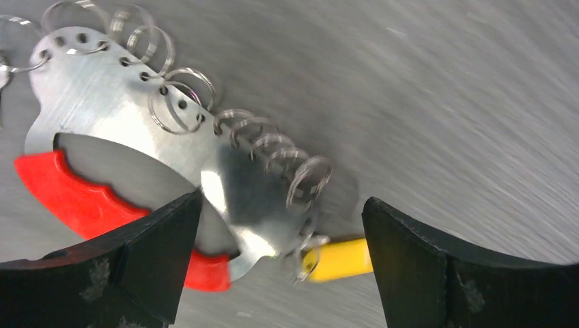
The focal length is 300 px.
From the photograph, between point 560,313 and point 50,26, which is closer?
point 560,313

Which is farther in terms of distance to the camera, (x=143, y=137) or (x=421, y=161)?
(x=421, y=161)

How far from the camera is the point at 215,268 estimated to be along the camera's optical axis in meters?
0.158

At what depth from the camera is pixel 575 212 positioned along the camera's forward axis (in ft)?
0.597

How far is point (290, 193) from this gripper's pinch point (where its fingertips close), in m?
0.010

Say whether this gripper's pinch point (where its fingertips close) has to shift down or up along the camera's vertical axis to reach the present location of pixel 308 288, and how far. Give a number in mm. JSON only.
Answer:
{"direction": "down", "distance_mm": 52}

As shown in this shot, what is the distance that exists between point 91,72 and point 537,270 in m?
0.164

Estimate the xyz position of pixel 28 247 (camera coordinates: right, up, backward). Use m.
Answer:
(-0.129, -0.040, -0.146)

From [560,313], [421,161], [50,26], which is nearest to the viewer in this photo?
[560,313]

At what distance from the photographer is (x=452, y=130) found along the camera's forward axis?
16.0cm

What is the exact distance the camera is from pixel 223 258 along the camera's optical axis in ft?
0.524

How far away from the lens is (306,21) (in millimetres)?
138

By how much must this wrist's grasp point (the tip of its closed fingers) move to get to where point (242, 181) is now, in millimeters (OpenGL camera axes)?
(-19, 11, -2)

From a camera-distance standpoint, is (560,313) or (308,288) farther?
(308,288)

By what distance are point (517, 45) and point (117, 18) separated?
0.646ft

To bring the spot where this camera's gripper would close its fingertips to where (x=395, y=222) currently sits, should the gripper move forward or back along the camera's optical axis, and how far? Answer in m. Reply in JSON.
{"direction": "back", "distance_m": 0.044}

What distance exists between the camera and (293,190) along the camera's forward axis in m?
0.156

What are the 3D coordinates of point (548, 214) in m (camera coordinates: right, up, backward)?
(0.162, -0.029, -0.180)

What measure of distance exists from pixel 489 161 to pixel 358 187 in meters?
0.078

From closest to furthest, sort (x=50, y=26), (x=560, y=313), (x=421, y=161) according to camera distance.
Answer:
(x=560, y=313)
(x=50, y=26)
(x=421, y=161)

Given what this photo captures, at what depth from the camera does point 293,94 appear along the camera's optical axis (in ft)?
0.476

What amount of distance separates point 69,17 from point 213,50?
61 mm

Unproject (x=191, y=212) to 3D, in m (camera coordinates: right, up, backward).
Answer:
(-0.044, -0.021, -0.138)

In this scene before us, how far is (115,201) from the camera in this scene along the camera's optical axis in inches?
5.69

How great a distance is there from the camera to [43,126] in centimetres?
13.4

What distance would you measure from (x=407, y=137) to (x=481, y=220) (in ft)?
0.238

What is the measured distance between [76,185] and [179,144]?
0.172 feet
